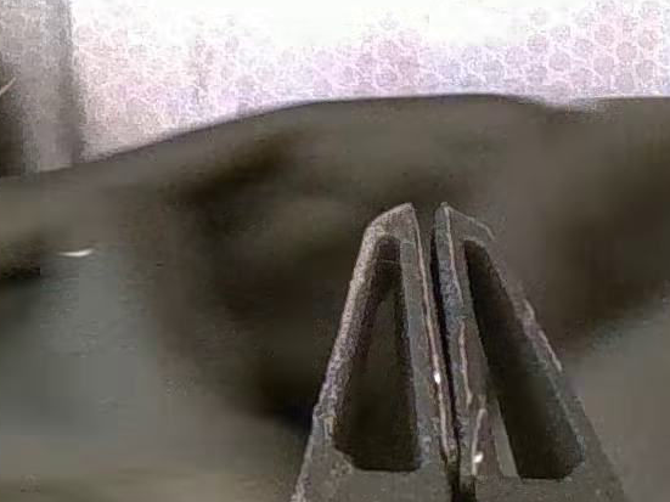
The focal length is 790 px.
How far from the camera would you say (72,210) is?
0.227 meters

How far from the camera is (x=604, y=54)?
0.743 feet

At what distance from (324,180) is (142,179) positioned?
0.179 ft

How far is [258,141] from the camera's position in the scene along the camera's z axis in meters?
0.223

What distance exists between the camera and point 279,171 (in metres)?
0.224

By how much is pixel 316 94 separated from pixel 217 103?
0.111 ft

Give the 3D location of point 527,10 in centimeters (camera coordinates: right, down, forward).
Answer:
(5.8, -7.2, 23.2)

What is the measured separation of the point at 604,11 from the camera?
226 mm

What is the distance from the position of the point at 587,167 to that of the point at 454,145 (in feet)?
0.119

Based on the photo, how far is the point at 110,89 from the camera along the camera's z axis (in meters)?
0.264

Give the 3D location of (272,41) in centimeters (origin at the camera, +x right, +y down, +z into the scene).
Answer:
(-2.0, -6.7, 25.0)

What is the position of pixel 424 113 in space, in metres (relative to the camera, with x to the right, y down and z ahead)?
(0.025, -0.038, 0.216)

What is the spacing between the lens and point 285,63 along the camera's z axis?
0.249m

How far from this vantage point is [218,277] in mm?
220

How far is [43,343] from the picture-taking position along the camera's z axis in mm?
228

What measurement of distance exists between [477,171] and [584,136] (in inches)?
1.26

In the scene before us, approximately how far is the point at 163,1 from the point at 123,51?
0.021 m
